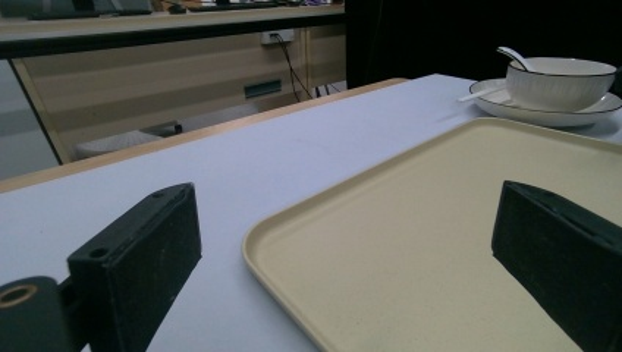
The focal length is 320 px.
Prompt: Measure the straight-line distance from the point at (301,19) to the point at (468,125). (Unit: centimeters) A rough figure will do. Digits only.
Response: 114

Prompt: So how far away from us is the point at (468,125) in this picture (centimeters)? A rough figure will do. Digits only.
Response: 41

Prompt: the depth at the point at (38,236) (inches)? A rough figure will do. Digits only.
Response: 10

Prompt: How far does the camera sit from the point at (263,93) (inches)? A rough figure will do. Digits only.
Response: 61

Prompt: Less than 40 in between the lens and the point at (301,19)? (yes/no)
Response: no

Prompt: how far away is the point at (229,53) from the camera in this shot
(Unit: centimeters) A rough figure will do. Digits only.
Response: 138

